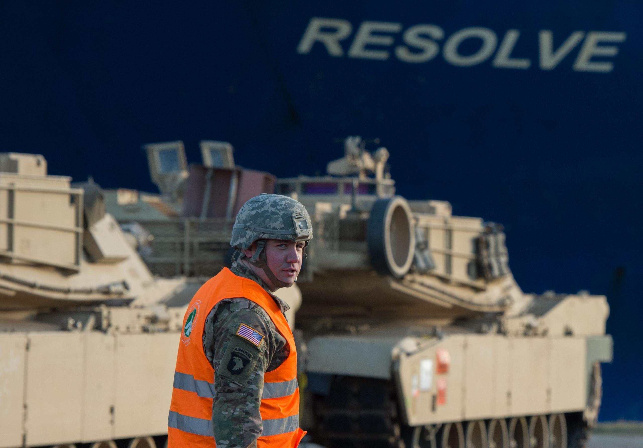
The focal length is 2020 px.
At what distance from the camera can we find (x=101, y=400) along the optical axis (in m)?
18.6

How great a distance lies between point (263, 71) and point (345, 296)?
61.9ft

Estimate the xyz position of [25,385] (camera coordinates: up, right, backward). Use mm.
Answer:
(-1378, -2520, -17141)

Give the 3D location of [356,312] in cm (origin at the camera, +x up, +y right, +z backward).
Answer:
(-130, 52, -2967)

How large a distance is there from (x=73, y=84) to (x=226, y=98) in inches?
143

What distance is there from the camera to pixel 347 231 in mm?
26984

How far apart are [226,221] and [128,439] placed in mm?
7427

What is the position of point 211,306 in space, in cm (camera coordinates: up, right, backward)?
(-29, -38, -705)

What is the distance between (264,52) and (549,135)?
6825 mm

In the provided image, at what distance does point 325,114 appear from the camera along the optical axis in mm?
46750

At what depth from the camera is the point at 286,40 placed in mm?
46094

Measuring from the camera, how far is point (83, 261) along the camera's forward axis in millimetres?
20500

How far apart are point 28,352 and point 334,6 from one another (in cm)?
2872

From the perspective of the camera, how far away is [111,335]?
1884 centimetres

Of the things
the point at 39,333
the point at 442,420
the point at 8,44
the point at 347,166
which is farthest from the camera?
the point at 8,44

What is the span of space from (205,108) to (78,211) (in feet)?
89.4

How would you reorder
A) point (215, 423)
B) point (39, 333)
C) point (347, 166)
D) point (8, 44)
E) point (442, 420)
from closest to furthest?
point (215, 423)
point (39, 333)
point (442, 420)
point (347, 166)
point (8, 44)

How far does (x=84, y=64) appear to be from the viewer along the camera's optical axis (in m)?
45.4

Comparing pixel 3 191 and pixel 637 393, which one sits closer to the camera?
pixel 3 191

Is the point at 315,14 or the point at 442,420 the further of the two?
the point at 315,14

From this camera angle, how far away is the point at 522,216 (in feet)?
153

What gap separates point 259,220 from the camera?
7.32m

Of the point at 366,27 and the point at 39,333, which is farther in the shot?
the point at 366,27
